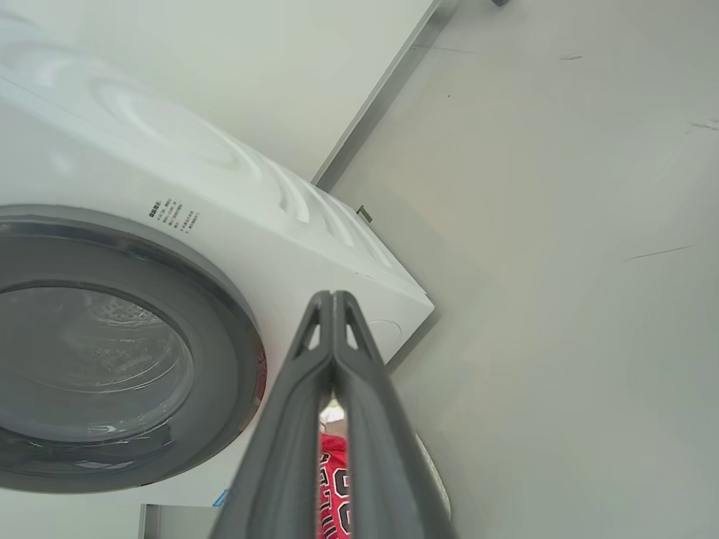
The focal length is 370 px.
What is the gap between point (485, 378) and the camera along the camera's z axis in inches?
19.93

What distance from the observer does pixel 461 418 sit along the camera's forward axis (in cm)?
50.5

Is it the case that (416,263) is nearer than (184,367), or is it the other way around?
(184,367)

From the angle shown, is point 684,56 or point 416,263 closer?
point 684,56

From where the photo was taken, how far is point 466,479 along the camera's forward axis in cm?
46.4

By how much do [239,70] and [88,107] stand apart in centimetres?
54.9

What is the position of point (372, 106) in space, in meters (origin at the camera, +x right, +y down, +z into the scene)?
(0.036, -0.479, 1.134)

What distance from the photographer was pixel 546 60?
2.188ft

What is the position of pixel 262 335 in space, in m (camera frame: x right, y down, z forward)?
(-0.133, 0.091, 0.487)

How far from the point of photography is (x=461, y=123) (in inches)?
30.65

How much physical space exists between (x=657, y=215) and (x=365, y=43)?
74.5 cm

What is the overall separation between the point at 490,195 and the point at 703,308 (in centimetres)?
33.4

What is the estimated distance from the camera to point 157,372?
50.1 centimetres

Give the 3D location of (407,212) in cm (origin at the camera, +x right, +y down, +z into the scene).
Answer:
(9.8, -11.5, 79.1)

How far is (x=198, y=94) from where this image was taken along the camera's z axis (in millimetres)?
840

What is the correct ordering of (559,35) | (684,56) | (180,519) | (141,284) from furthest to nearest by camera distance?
(180,519)
(559,35)
(684,56)
(141,284)

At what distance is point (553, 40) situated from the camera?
674mm

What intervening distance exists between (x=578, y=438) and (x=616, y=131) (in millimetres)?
391

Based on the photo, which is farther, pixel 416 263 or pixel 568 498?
pixel 416 263

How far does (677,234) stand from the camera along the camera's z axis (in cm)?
41.4

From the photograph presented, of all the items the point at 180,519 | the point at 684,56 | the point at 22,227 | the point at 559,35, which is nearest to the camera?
the point at 22,227

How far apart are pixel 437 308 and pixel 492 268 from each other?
0.11m

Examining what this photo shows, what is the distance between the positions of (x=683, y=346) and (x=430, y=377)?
0.993ft
